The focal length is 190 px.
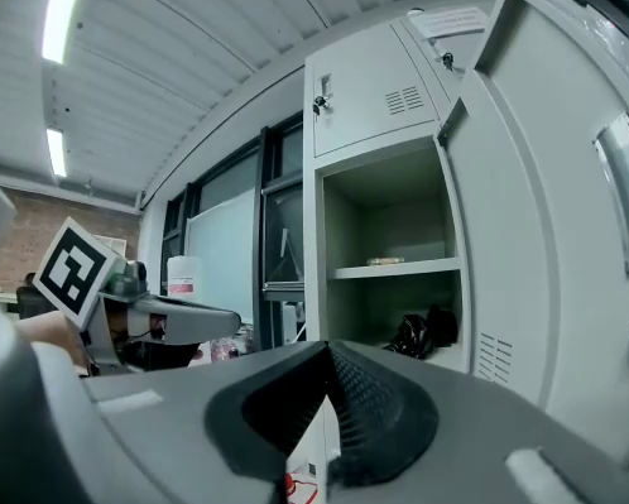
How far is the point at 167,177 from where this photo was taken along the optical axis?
7.321 ft

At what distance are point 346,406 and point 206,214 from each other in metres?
2.455

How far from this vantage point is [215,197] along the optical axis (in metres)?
2.128

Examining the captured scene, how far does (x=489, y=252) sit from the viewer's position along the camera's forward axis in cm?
17.7

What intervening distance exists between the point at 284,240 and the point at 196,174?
188.4 centimetres

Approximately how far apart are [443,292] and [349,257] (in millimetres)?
335

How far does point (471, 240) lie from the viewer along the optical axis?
211mm

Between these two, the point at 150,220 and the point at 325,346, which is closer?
the point at 325,346

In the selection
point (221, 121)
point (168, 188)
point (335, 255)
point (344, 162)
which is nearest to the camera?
point (344, 162)

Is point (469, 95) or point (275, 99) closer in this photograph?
point (469, 95)

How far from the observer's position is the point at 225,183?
6.628 ft

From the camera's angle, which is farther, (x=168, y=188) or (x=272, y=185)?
(x=168, y=188)

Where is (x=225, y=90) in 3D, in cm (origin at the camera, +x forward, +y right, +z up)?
(136.7, -84.8, 149.3)

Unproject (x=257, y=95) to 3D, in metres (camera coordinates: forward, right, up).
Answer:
(1.266, -0.485, 1.274)

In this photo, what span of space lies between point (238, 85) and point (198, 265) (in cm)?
161.8

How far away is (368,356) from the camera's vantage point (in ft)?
0.274

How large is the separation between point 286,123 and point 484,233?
1.802 m

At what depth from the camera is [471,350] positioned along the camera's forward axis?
0.197 meters

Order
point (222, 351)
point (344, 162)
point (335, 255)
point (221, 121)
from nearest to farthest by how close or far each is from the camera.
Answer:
1. point (344, 162)
2. point (335, 255)
3. point (222, 351)
4. point (221, 121)

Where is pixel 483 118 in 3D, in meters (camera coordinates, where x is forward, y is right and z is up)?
(0.133, 0.177, 0.142)

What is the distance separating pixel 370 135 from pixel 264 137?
1.586 metres

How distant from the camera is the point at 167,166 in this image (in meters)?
2.201

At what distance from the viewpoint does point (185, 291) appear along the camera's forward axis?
45.38 inches
